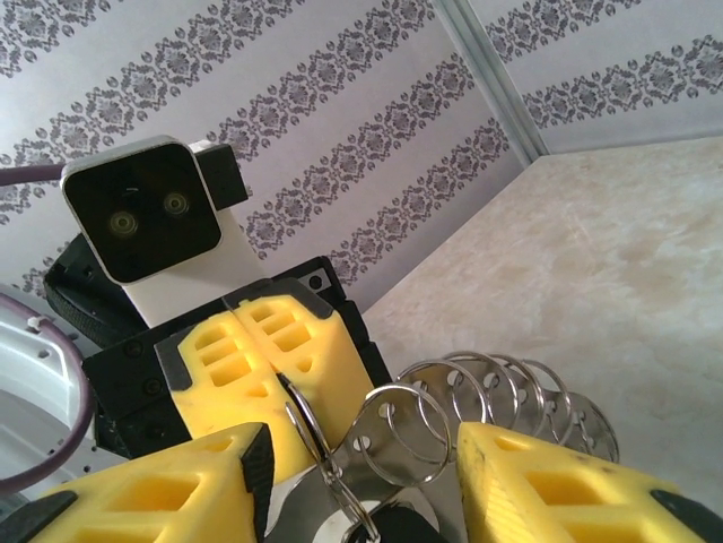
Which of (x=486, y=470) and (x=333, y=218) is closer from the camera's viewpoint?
(x=486, y=470)

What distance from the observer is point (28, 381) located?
27.2 cm

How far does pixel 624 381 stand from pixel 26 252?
2.469ft

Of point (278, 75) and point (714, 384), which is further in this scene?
point (278, 75)

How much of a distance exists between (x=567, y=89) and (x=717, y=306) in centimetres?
47.8

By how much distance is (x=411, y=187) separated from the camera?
79.7 centimetres

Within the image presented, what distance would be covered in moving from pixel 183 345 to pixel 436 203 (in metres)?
0.72

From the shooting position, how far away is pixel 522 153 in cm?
84.7

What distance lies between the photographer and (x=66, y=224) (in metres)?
0.64

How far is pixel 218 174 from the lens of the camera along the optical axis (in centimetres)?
16.7

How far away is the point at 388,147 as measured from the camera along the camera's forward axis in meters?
0.77

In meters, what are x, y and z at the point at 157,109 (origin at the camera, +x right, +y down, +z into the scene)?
(-0.301, -0.246, 0.651)

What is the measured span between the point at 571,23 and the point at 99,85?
0.67m

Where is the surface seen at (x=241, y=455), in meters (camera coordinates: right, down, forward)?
(-0.021, 0.031, 0.076)

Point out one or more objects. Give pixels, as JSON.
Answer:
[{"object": "key", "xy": [390, 523]}]

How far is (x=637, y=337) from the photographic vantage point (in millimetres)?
368

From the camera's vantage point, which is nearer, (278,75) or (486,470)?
(486,470)

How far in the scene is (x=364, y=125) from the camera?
751 millimetres
